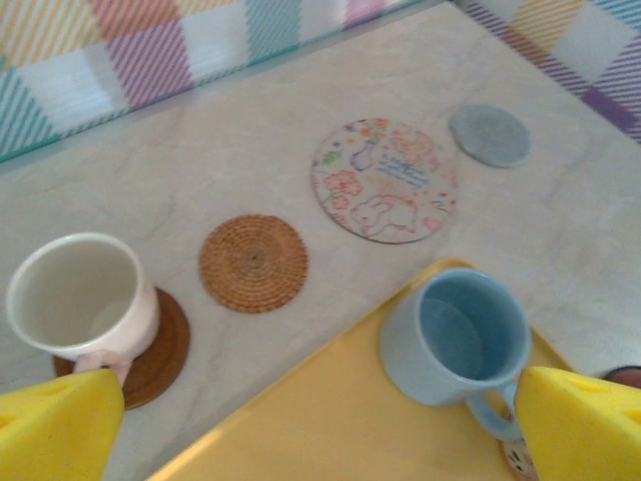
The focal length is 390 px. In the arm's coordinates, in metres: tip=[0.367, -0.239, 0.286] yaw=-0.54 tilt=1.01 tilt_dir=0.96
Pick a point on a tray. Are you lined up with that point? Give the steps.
Tray: at (333, 421)
Where the gripper would land if it went straight down: (280, 455)
Error right in the picture ≈ 0.043 m
Error up in the picture ≈ 0.026 m
Picture right, in the arm's axes = (cos(yaw), sin(yaw)) = (cos(-0.54), sin(-0.54)) = (0.858, -0.514)
Picture up, in the arm's axes = (-sin(yaw), cos(yaw)) = (0.514, 0.858)
Move = error right × picture right + error up × picture up = 0.043 × (0.858, -0.514) + 0.026 × (0.514, 0.858) = (0.050, 0.000) m
Goal = tip + move = (0.367, -0.239) + (0.050, 0.000) = (0.417, -0.239) m
Distance to move = √(0.050² + 0.000²) = 0.050 m
Lined up (within 0.02 m)? 0.050 ≥ 0.02, so no
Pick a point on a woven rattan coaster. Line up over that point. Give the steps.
Woven rattan coaster: at (252, 263)
Where the gripper would land if it went straight down: (280, 455)
Error right in the picture ≈ -0.035 m
Error up in the picture ≈ 0.169 m
Picture right, in the arm's axes = (cos(yaw), sin(yaw)) = (cos(-0.54), sin(-0.54)) = (0.858, -0.514)
Picture up, in the arm's axes = (-sin(yaw), cos(yaw)) = (0.514, 0.858)
Move = error right × picture right + error up × picture up = -0.035 × (0.858, -0.514) + 0.169 × (0.514, 0.858) = (0.057, 0.163) m
Goal = tip + move = (0.367, -0.239) + (0.057, 0.163) = (0.424, -0.076) m
Distance to move = √(0.057² + 0.163²) = 0.173 m
Lined up before the move (within 0.02 m)? 0.173 ≥ 0.02, so no
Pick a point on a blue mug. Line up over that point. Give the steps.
Blue mug: at (455, 341)
Where the gripper would land if it went straight down: (280, 455)
Error right in the picture ≈ 0.159 m
Error up in the picture ≈ 0.095 m
Picture right, in the arm's axes = (cos(yaw), sin(yaw)) = (cos(-0.54), sin(-0.54)) = (0.858, -0.514)
Picture up, in the arm's axes = (-sin(yaw), cos(yaw)) = (0.514, 0.858)
Move = error right × picture right + error up × picture up = 0.159 × (0.858, -0.514) + 0.095 × (0.514, 0.858) = (0.185, 0.000) m
Goal = tip + move = (0.367, -0.239) + (0.185, 0.000) = (0.552, -0.239) m
Distance to move = √(0.185² + 0.000²) = 0.185 m
Lined up before the move (within 0.02 m)? 0.185 ≥ 0.02, so no
